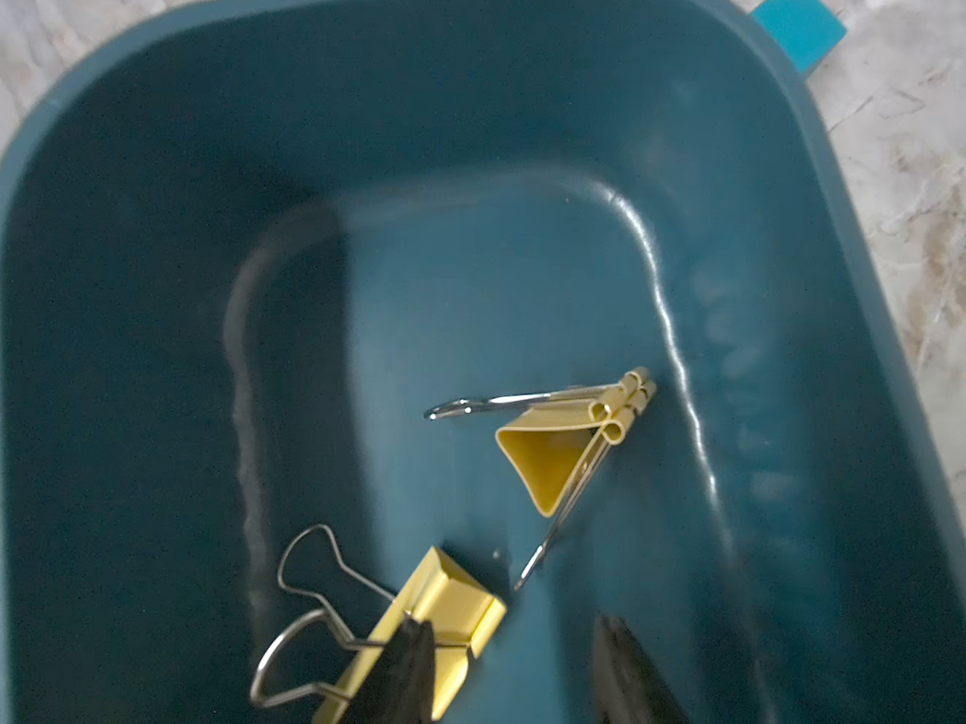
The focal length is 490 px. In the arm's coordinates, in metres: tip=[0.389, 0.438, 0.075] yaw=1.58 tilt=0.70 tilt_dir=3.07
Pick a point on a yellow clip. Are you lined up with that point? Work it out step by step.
Yellow clip: at (444, 598)
Going straight down, the gripper lands at: (506, 594)
Error right in the picture ≈ -0.017 m
Error up in the picture ≈ 0.002 m
Picture right, in the arm's axes = (cos(yaw), sin(yaw)) = (cos(1.58), sin(1.58)) = (-0.009, 1.000)
Picture up, in the arm's axes = (-sin(yaw), cos(yaw)) = (-1.000, -0.009)
Move = error right × picture right + error up × picture up = -0.017 × (-0.009, 1.000) + 0.002 × (-1.000, -0.009) = (-0.002, -0.017) m
New position = tip + move = (0.389, 0.438) + (-0.002, -0.017) = (0.387, 0.421) m
Length of the move = √((-0.002)² + (-0.017)²) = 0.017 m
Lined up (within 0.02 m)? 0.017 < 0.02, so yes
